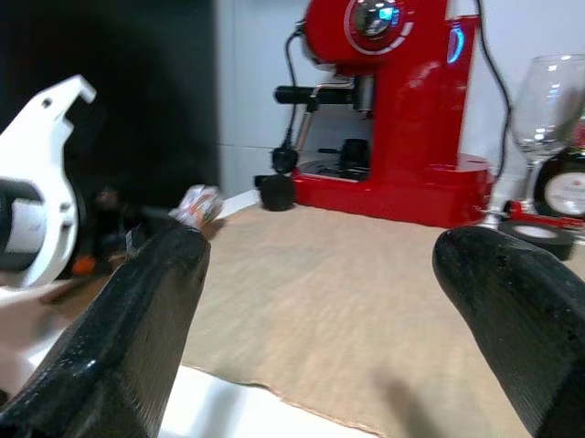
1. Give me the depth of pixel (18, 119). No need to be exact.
8 inches.
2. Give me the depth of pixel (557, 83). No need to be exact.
17 inches.
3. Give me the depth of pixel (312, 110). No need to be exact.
21 inches.
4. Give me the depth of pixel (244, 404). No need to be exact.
7 inches.
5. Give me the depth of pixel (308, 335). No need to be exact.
9 inches.
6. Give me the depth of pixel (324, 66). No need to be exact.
19 inches.
